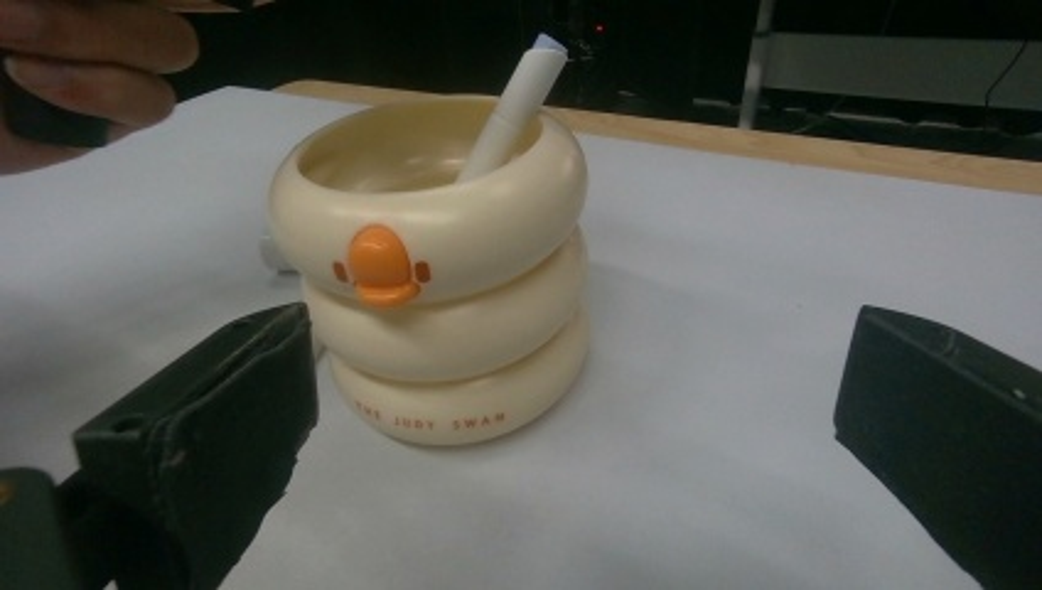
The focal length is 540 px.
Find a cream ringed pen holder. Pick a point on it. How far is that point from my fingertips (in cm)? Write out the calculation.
Where the fingertips would meet: pixel (562, 325), depth: about 11.2 cm
Cream ringed pen holder: pixel (438, 264), depth: about 13.9 cm
Forward = object depth - fingertip depth = 13.9 - 11.2 = 2.7 cm
Right of the fingertips: about -3.0 cm
Down from the fingertips: about -1.4 cm
Total distance = sqrt(forward^2 + right^2 + down^2) = sqrt(2.7^2 + (-3.0)^2 + (-1.4)^2) = 4.3 cm
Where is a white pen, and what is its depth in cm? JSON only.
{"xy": [534, 79], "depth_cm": 16.7}
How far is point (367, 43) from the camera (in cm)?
140.1
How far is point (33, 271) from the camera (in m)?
0.32
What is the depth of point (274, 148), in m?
0.45
